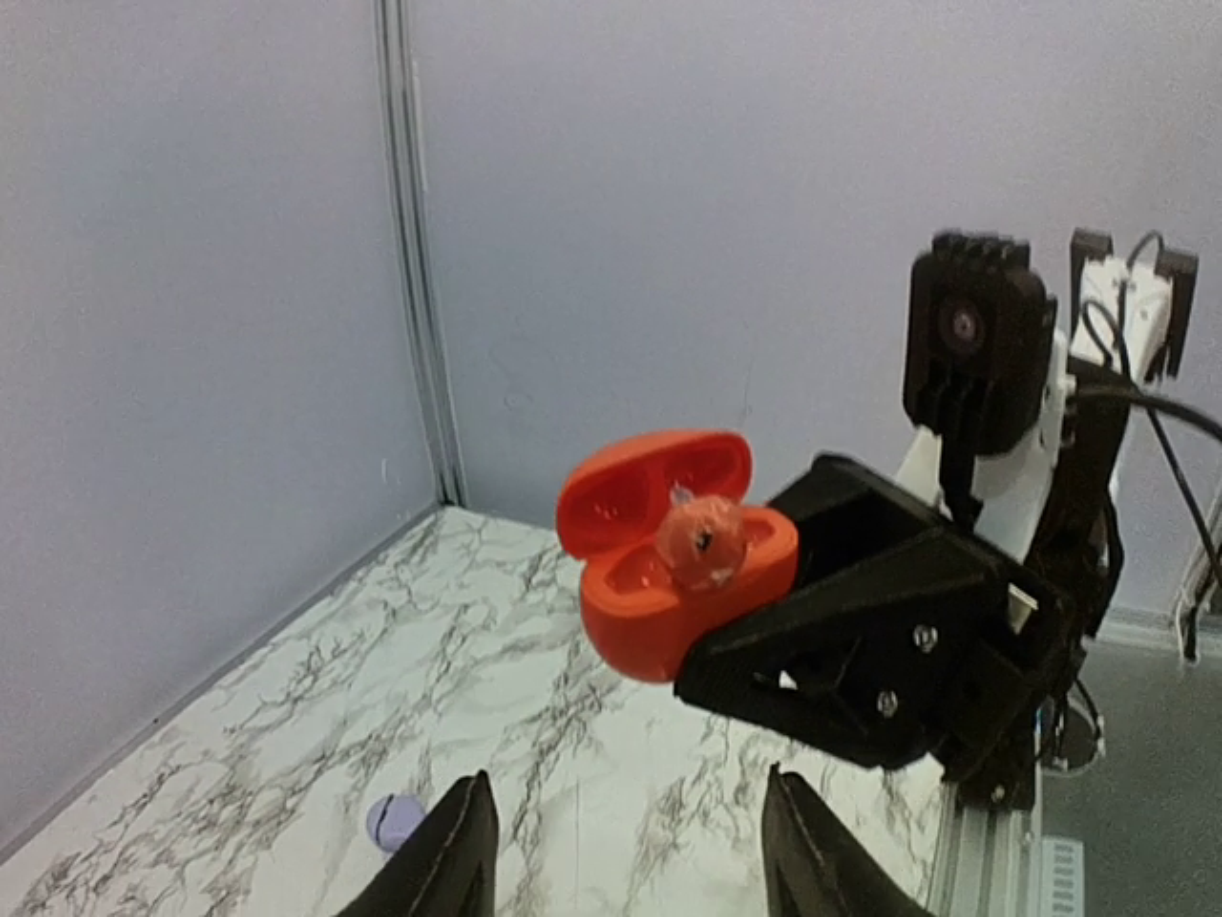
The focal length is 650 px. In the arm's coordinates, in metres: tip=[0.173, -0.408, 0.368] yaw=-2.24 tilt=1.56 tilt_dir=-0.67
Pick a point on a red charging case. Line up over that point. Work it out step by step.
Red charging case: pixel (642, 625)
Spot straight below the gripper: below the picture
Gap right in the picture ≈ 0.003 m
Gap up in the picture ≈ 0.034 m
Picture right, in the arm's axes = (cos(yaw), sin(yaw)) = (cos(-2.24), sin(-2.24)) = (-0.620, -0.784)
Picture up, in the arm's axes = (-sin(yaw), cos(yaw)) = (0.784, -0.620)
Move = gap right × picture right + gap up × picture up = 0.003 × (-0.620, -0.784) + 0.034 × (0.784, -0.620) = (0.025, -0.023) m
New position = tip + move = (0.173, -0.408) + (0.025, -0.023) = (0.198, -0.431) m
Distance to move = √(0.025² + (-0.023)²) = 0.034 m
Lined up to begin with (within 0.02 m)? 0.034 ≥ 0.02, so no
